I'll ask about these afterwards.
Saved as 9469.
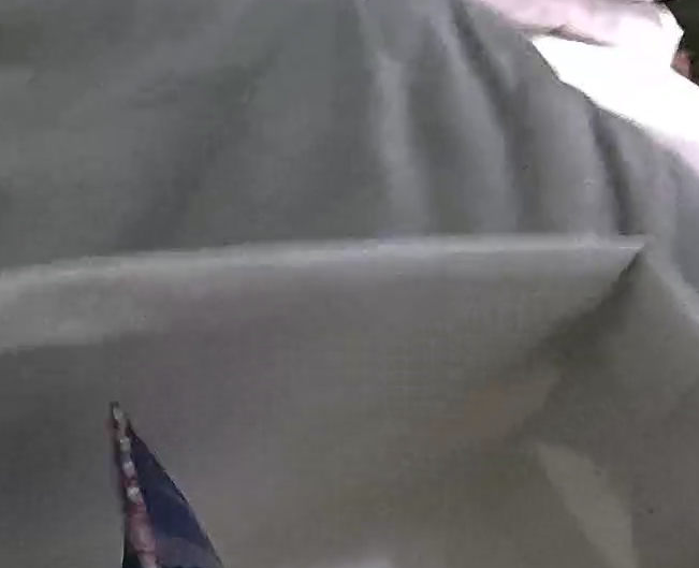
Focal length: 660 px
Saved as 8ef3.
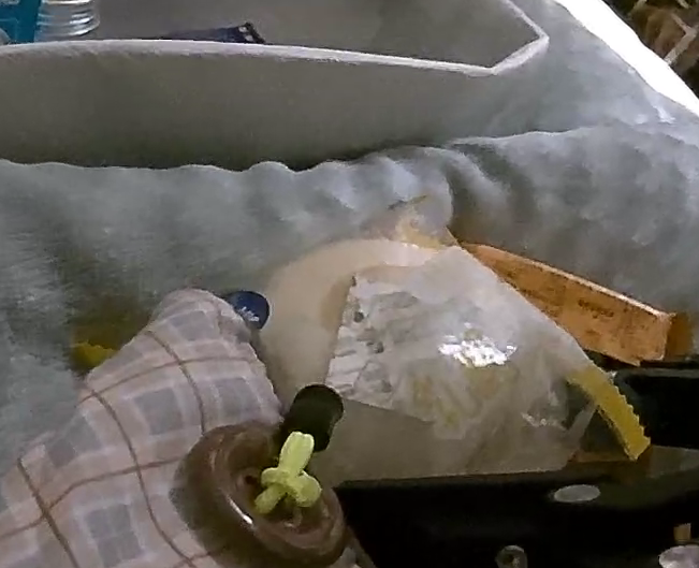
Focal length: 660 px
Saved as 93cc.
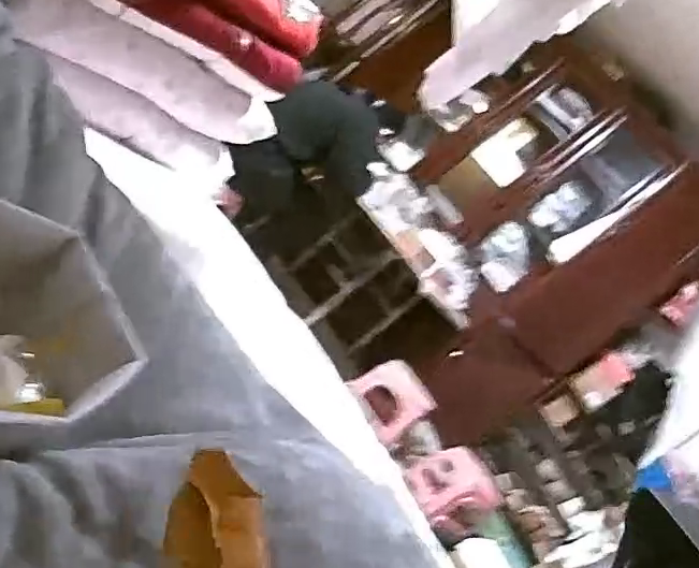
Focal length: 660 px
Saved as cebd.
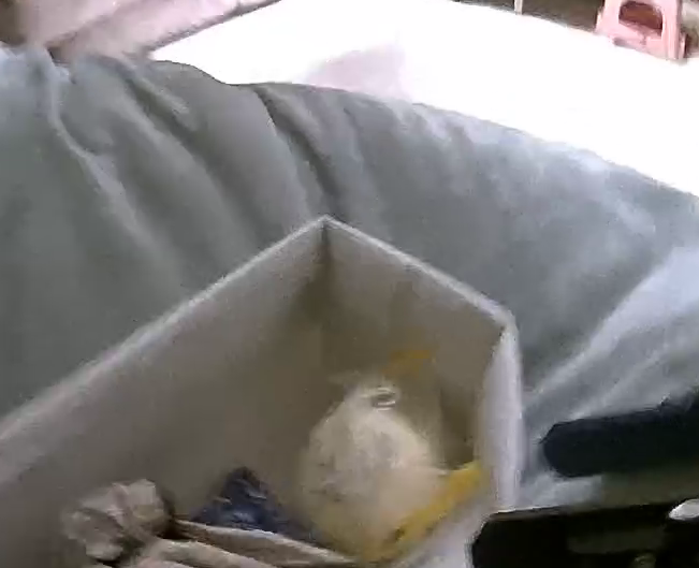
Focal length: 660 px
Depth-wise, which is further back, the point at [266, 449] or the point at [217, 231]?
The point at [217, 231].
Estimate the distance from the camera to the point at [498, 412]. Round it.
24 centimetres.
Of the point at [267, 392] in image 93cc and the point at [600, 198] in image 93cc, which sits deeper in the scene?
The point at [600, 198] in image 93cc.
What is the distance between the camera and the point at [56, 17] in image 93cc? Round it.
89 centimetres.
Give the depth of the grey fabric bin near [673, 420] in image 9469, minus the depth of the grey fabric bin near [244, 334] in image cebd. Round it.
-9 centimetres.
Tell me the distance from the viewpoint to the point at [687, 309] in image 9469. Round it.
20 centimetres.
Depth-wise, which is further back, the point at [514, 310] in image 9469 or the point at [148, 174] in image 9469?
The point at [148, 174] in image 9469.
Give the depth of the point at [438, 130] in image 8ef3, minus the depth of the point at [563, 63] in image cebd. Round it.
-60 centimetres.
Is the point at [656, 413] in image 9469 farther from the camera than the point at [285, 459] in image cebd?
No.
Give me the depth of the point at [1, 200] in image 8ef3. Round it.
12 centimetres.
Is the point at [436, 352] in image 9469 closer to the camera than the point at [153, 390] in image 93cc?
Yes.
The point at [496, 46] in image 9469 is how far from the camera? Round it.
38 centimetres.
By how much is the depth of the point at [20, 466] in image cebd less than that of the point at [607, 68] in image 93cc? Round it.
286 centimetres.
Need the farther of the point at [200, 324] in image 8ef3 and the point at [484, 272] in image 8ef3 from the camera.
The point at [484, 272] in image 8ef3.
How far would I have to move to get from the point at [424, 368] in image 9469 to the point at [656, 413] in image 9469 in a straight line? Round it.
8 centimetres.
